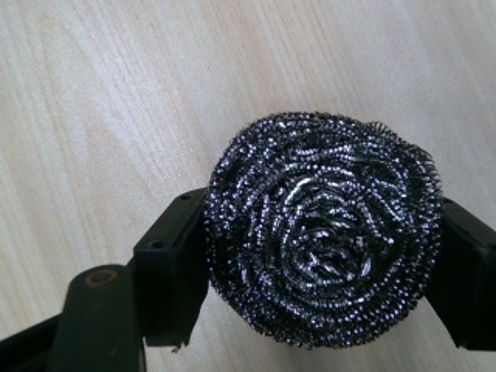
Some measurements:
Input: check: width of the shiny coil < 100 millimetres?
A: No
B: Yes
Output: B: Yes
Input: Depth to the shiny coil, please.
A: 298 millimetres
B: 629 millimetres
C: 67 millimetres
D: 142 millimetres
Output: C: 67 millimetres
